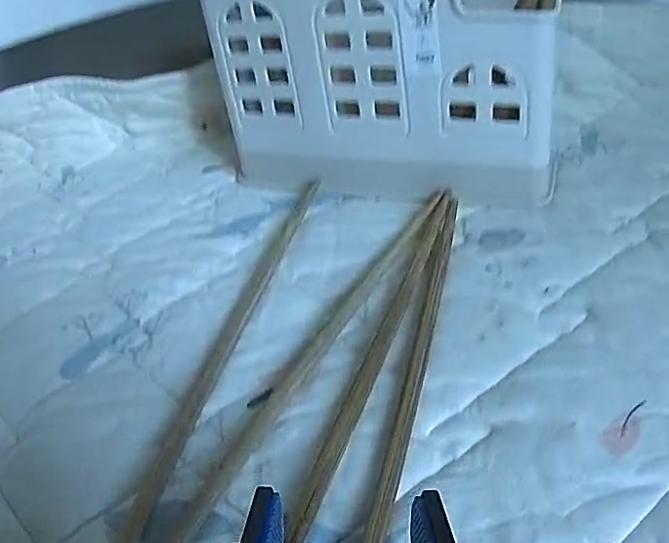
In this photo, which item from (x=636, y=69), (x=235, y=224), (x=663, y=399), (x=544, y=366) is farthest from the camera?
(x=636, y=69)

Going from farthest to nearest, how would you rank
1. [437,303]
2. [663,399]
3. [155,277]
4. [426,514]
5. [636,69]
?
1. [636,69]
2. [155,277]
3. [437,303]
4. [663,399]
5. [426,514]

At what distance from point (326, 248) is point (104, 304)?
0.117 meters

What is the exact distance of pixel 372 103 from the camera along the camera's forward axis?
1.011 feet

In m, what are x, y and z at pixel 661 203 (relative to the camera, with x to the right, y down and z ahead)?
(0.182, -0.043, 0.301)

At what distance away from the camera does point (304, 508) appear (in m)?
0.176

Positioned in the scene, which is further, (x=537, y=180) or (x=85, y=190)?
(x=85, y=190)

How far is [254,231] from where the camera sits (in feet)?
1.064

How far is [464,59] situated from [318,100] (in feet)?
0.273

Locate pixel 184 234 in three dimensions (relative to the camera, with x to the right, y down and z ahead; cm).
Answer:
(-8.5, -2.2, 33.5)

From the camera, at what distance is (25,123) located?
0.457m

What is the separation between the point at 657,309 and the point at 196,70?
33.6 centimetres

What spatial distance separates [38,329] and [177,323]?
83 millimetres

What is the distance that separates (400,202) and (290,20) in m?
0.116

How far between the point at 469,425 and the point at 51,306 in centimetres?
22.6

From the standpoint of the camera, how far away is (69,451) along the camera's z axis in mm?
215

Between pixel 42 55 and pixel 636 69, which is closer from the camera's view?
pixel 636 69

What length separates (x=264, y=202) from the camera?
35.0 centimetres

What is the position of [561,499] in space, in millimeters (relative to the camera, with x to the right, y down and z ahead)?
(72, 70, 169)

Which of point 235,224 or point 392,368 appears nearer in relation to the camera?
point 392,368

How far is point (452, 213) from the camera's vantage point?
304 mm

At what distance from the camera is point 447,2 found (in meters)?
0.262

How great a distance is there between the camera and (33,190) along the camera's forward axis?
1.436ft
